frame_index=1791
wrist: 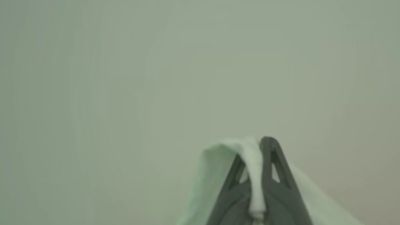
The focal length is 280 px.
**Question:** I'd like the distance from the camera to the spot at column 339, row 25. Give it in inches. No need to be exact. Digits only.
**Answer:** 10

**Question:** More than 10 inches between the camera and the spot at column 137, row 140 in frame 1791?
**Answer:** no

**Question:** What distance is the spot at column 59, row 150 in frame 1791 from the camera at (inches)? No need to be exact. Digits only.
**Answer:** 7

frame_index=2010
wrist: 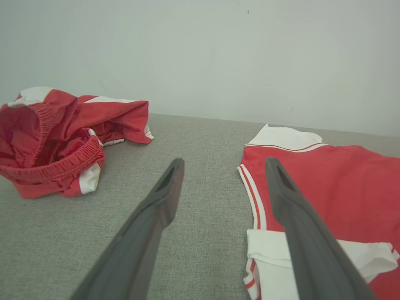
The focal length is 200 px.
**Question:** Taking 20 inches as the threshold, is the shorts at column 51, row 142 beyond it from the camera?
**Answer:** no

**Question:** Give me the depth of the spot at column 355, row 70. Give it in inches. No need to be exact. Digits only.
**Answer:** 22

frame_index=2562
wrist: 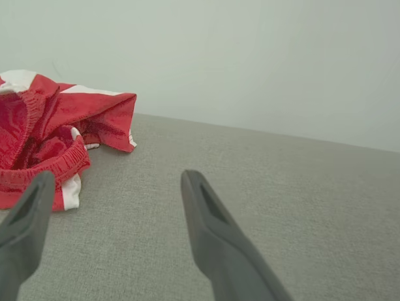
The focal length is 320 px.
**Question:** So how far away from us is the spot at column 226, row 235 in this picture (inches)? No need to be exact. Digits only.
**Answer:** 3

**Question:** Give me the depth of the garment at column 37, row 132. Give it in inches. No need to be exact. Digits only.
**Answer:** 11

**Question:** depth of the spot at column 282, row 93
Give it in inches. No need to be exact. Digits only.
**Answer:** 27

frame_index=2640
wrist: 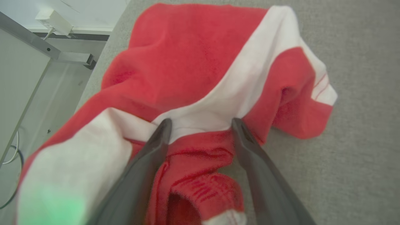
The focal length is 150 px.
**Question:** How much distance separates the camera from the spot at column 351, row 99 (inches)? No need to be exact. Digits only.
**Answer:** 4

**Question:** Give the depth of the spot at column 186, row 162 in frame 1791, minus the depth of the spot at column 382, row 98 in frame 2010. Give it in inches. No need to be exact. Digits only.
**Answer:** -15

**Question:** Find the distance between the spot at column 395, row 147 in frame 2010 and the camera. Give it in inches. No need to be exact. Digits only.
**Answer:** 16

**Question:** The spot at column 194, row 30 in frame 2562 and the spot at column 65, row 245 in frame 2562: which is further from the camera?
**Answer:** spot at column 194, row 30 in frame 2562

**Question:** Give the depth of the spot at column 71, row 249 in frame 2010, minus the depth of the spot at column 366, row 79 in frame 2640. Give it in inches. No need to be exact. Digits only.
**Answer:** 4

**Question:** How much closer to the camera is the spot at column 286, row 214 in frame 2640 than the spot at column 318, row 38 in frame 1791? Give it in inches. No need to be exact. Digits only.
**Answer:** 7

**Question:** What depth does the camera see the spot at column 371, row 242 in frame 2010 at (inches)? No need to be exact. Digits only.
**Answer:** 7

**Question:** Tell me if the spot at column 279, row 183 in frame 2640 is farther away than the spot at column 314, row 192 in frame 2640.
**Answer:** no

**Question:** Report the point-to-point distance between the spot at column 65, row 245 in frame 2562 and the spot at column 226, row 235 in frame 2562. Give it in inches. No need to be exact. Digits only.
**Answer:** 8

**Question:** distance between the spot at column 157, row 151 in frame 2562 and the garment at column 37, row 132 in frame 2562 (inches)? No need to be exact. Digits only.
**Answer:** 6

